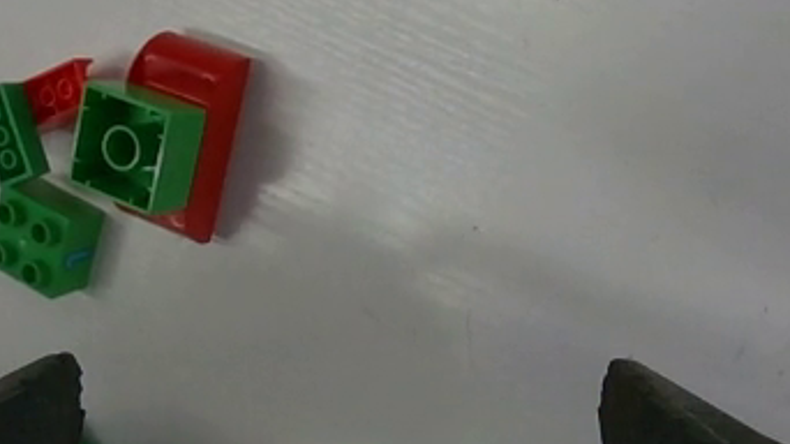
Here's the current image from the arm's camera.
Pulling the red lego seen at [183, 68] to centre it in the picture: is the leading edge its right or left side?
Right.
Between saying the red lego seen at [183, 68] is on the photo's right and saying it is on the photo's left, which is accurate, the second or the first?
The second.
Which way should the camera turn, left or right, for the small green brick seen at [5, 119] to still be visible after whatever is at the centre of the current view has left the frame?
Left.
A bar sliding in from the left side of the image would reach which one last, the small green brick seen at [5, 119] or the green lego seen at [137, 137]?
The green lego.
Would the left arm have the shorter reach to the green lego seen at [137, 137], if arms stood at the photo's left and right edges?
Yes.
